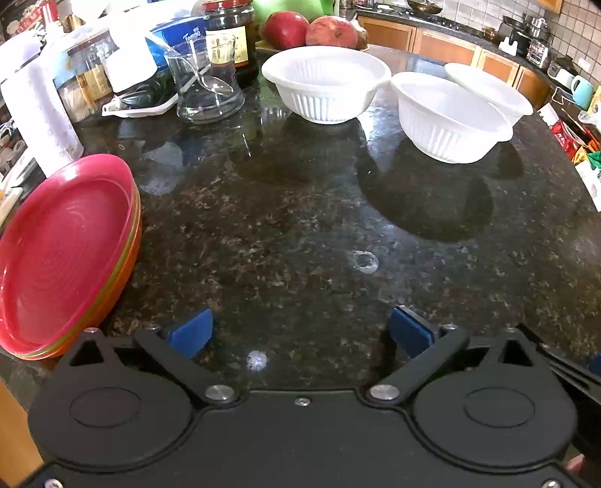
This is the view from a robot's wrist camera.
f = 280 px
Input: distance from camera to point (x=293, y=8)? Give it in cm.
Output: Somewhere near 44.6cm.
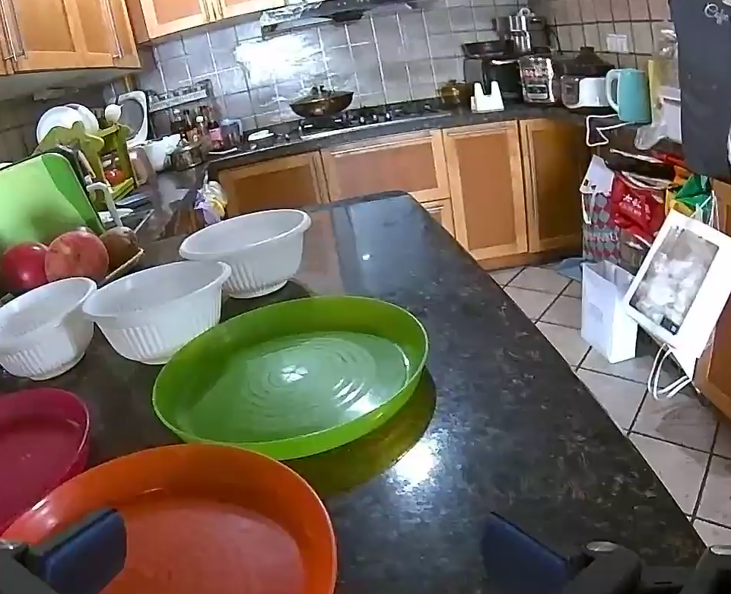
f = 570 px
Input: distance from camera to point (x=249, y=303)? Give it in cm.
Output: Somewhere near 53.5cm.
